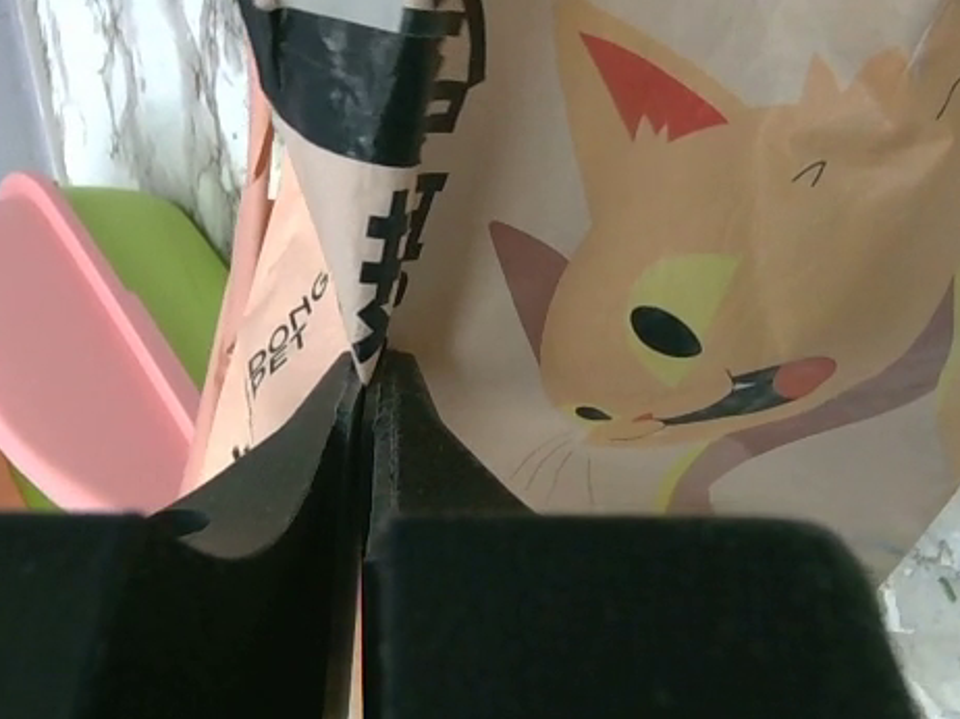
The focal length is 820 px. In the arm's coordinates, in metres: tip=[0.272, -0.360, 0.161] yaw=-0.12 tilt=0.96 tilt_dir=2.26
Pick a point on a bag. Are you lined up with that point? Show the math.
Bag: at (665, 61)
Going straight down, the gripper lands at: (728, 236)
Error right in the picture ≈ 0.038 m (as if seen from straight overhead; perspective puts the point's pixel left of the landing spot)
Error up in the picture ≈ 0.054 m
Picture right, in the arm's axes = (cos(yaw), sin(yaw)) = (cos(-0.12), sin(-0.12)) = (0.993, -0.120)
Picture up, in the arm's axes = (-sin(yaw), cos(yaw)) = (0.120, 0.993)
Move = error right × picture right + error up × picture up = 0.038 × (0.993, -0.120) + 0.054 × (0.120, 0.993) = (0.044, 0.049) m
Target = tip + move = (0.272, -0.360) + (0.044, 0.049) = (0.316, -0.311) m
Distance to move = √(0.044² + 0.049²) = 0.066 m
Lined up (within 0.02 m)? 0.066 ≥ 0.02, so no
